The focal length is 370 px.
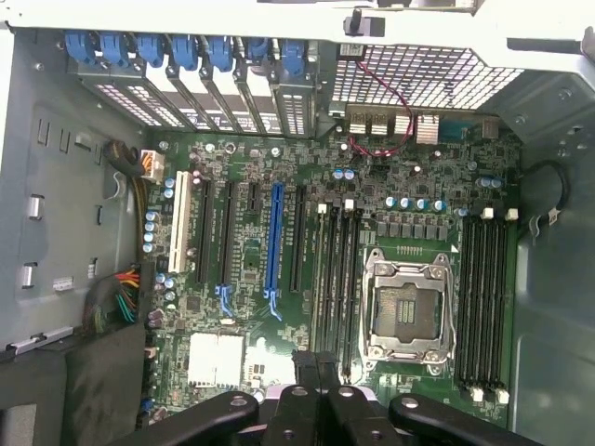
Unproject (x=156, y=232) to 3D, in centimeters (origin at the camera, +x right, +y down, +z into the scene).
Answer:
(-12.3, 0.5, 32.1)

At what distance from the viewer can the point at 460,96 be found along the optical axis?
10.16 inches

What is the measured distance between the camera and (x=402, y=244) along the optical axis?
31.4 centimetres

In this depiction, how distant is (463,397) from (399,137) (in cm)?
22.1

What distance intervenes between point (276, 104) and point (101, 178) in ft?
0.46

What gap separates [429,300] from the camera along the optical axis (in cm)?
30.9

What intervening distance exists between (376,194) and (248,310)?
14.9 cm

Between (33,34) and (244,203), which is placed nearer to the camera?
(33,34)

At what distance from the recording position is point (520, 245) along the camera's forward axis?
1.014ft

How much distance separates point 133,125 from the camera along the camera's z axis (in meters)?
0.30

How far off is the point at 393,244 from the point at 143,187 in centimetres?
22.1

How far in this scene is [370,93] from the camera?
266mm

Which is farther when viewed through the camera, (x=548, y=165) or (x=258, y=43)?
(x=548, y=165)

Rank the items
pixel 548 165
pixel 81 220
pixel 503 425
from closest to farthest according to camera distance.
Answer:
1. pixel 81 220
2. pixel 548 165
3. pixel 503 425

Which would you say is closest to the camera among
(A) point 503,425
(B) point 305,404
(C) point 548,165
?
(B) point 305,404

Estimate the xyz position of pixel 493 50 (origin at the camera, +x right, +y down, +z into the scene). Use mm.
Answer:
(99, -89, 183)

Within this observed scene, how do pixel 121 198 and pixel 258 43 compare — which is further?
pixel 121 198

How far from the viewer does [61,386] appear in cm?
20.1

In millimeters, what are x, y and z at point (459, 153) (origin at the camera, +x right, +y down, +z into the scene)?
(142, -64, 317)

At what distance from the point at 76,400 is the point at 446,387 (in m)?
0.28

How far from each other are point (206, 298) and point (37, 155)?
0.552 ft

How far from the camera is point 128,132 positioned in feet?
0.97

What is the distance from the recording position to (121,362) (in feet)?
0.85
